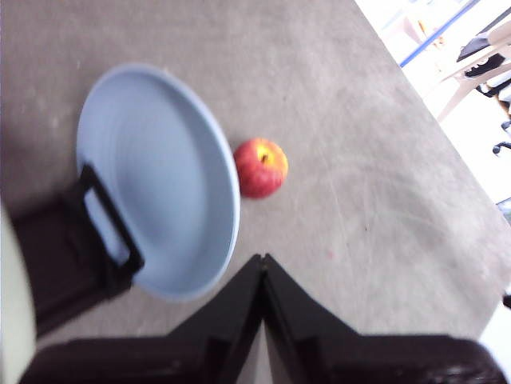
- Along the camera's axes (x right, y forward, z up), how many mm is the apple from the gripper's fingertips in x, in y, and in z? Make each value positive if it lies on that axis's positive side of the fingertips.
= [-3, 319, 70]
